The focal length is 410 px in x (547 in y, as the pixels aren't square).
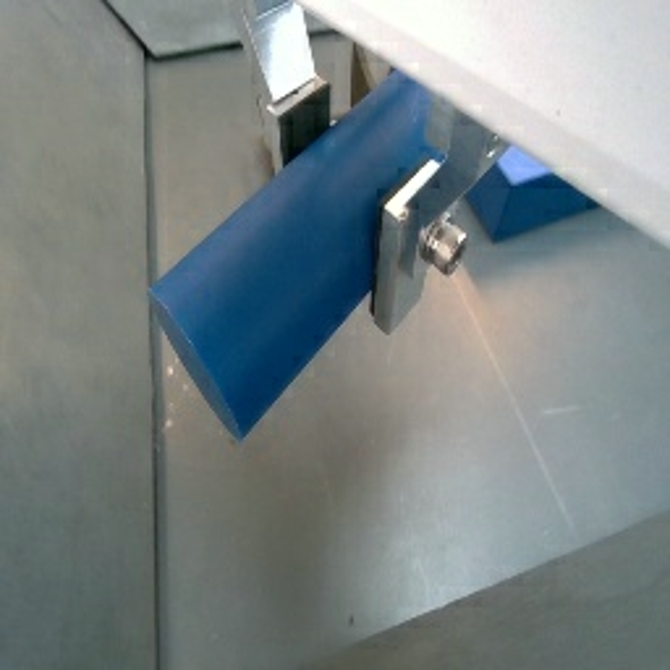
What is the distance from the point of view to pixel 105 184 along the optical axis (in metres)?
0.35

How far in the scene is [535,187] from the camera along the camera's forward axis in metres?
0.34

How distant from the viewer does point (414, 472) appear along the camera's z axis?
0.888 feet

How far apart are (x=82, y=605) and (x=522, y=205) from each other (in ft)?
1.22

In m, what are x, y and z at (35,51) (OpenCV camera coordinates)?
(-0.262, -0.191, 0.363)

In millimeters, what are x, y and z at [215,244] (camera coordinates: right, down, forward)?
(-28, -17, 104)

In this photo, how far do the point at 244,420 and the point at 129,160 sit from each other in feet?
1.17

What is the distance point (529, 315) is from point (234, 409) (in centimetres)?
29.7

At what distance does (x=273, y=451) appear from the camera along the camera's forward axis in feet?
0.91

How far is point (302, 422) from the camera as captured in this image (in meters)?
0.29

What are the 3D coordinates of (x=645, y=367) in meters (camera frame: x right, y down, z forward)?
(0.242, 0.019, 0.308)

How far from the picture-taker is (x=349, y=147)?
0.383ft

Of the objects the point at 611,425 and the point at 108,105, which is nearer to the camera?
the point at 611,425

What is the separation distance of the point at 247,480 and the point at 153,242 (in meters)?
0.20

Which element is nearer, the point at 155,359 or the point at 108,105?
the point at 155,359

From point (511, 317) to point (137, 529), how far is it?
0.29 metres

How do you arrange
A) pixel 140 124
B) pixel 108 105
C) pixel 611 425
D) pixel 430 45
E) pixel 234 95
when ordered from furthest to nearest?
pixel 234 95
pixel 140 124
pixel 108 105
pixel 611 425
pixel 430 45

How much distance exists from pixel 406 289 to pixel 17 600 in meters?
0.20

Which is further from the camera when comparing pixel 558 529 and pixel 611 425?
pixel 611 425

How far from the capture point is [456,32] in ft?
0.20

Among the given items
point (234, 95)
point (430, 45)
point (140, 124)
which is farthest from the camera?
point (234, 95)

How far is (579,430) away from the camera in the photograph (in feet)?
0.93

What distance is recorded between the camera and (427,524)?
0.26m
